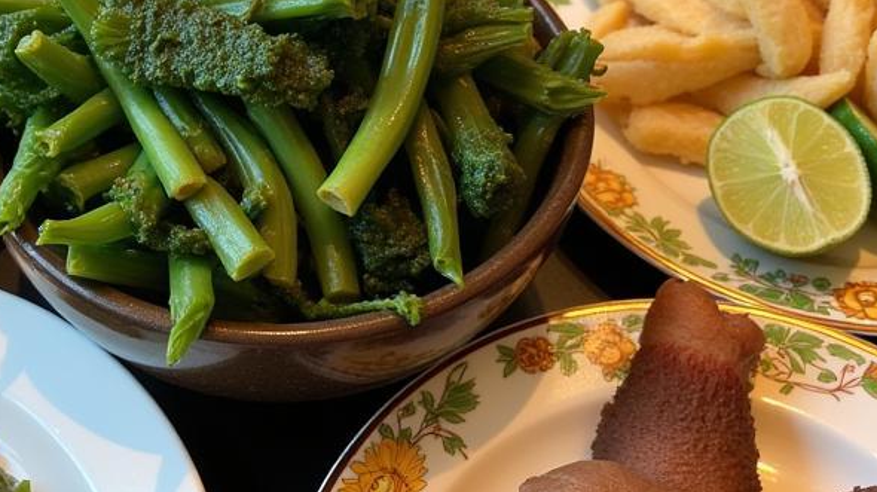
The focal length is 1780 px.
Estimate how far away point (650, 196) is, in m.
0.58
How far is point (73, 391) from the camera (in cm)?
52.2
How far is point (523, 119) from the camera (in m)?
0.53
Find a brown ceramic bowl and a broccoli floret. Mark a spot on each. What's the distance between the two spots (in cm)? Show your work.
Brown ceramic bowl: pixel (290, 341), depth ≈ 48.0 cm
Broccoli floret: pixel (205, 49), depth ≈ 49.3 cm
Difference in the image plane ≈ 8.3 cm
Depth difference = 49.3 - 48.0 = 1.3 cm
Total distance = √(difference in the image plane² + depth difference²) = √(8.3² + 1.3²) = 8.4 cm
